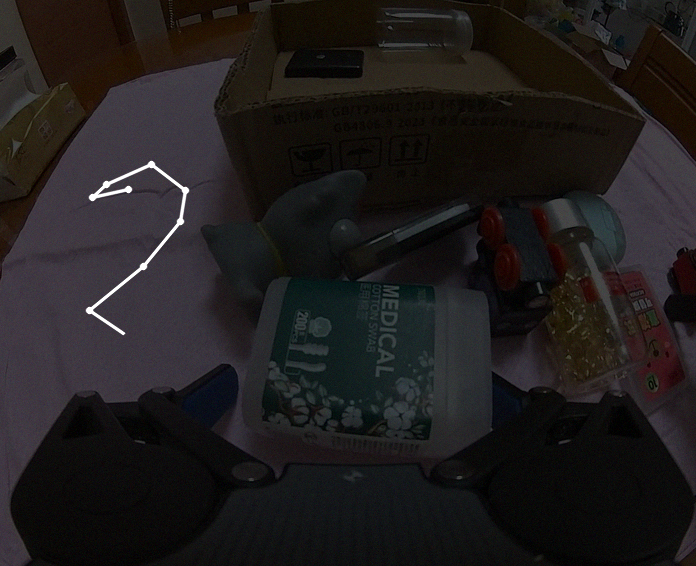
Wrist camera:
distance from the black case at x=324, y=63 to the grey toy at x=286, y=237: 209 mm.
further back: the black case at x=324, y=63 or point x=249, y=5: Point x=249, y=5.
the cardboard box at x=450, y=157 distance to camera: 167 mm.
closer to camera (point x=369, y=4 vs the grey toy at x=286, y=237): The grey toy at x=286, y=237.
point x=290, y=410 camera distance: 106 mm.
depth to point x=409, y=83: 258 mm.
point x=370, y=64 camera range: 282 mm.
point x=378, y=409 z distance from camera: 103 mm.
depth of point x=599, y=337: 122 mm.
